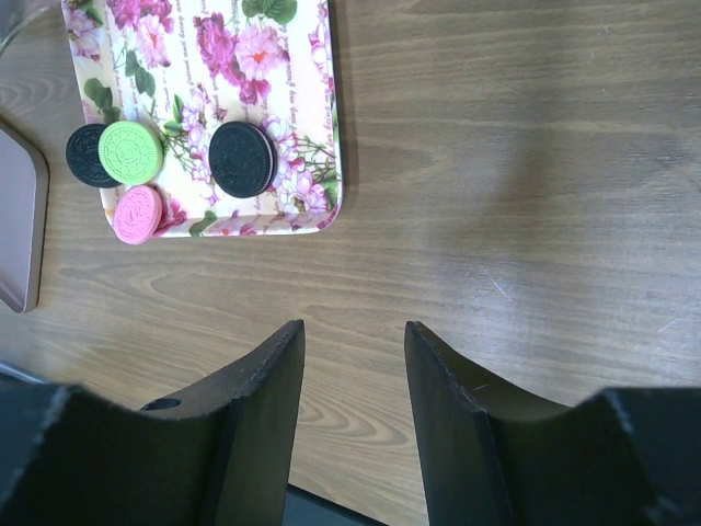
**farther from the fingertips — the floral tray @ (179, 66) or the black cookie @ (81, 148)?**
black cookie

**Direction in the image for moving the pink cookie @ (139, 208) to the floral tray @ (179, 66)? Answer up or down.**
up

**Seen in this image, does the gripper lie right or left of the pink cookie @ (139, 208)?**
right

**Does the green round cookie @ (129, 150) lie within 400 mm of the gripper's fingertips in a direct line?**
yes

